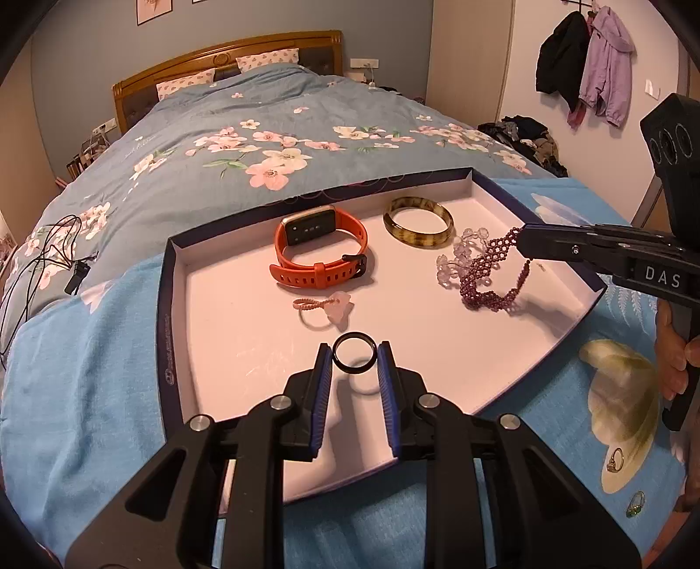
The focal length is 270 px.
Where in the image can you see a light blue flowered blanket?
(79, 394)

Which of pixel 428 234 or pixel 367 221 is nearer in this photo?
pixel 428 234

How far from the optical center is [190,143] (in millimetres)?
499

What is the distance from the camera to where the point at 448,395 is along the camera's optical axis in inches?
5.13

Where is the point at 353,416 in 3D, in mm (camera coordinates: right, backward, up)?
(0, -124, -67)

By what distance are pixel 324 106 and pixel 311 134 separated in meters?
0.380

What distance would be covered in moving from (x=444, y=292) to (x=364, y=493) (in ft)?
0.441

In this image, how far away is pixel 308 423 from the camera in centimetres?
7.3

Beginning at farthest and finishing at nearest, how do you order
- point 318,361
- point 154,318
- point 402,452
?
point 154,318 → point 318,361 → point 402,452

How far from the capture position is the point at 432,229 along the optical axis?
222mm

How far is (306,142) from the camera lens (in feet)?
1.743

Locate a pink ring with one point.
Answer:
[326,307]

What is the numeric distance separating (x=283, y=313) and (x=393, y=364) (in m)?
0.086

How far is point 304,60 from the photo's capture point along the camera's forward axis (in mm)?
1419

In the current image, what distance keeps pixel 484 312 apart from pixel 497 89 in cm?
203.8

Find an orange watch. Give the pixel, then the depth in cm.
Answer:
(322,254), 19.8 cm

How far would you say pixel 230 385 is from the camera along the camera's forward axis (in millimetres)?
131

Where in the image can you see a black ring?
(355, 358)

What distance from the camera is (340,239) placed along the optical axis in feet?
0.686

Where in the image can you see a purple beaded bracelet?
(483, 277)

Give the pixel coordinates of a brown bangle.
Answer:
(418, 221)

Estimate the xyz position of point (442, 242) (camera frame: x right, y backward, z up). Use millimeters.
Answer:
(73, -210, 32)

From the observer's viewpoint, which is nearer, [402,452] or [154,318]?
[402,452]
